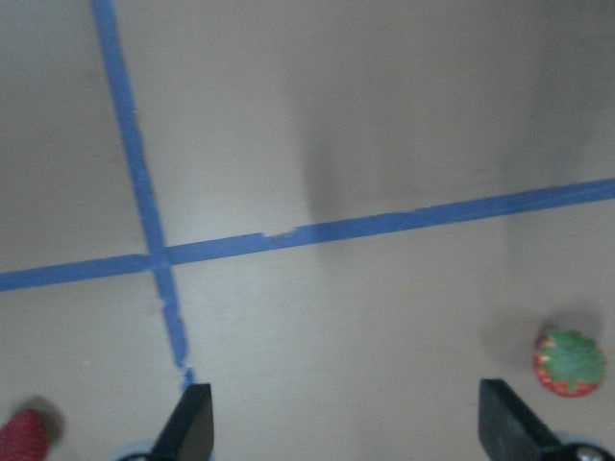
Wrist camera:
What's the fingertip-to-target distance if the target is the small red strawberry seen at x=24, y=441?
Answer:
18.6 centimetres
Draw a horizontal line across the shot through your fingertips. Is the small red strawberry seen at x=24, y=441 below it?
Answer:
yes
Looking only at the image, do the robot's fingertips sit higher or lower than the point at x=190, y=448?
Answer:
higher
